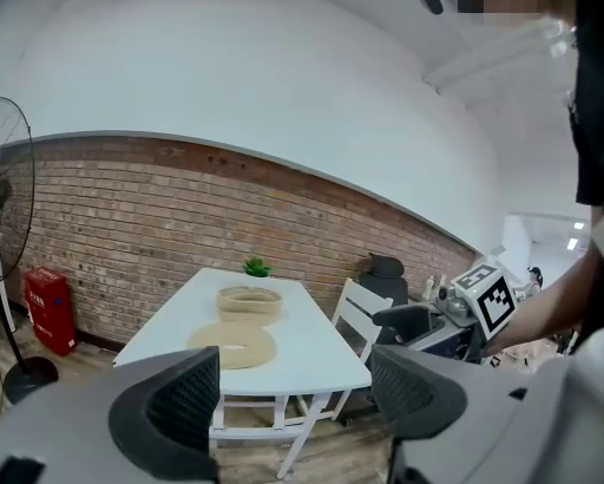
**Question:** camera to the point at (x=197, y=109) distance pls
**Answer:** 76.4 cm, roughly.

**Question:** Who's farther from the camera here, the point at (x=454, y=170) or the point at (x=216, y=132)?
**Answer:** Farther: the point at (x=454, y=170)

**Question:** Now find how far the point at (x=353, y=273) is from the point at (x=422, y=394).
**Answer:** The distance is about 132.2 cm.

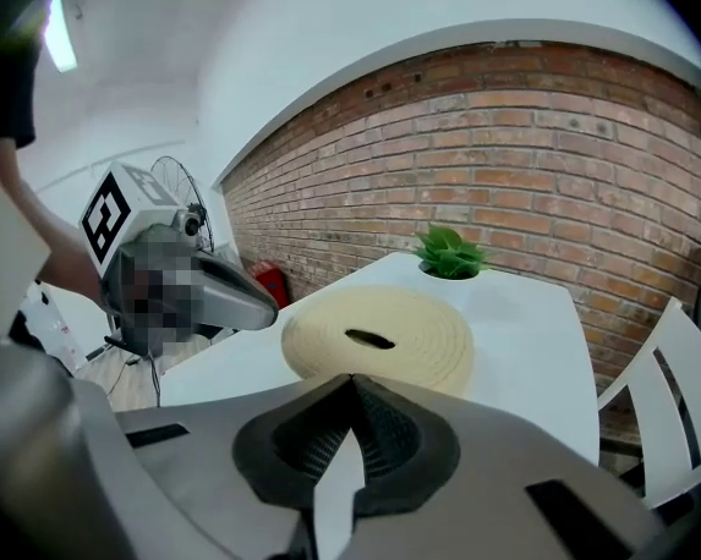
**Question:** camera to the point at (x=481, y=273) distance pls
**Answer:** 49.1 cm, roughly.

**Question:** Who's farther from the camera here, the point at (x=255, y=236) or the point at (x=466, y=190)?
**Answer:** Farther: the point at (x=255, y=236)

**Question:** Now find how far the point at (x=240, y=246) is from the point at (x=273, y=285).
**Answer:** The distance is about 124.6 cm.

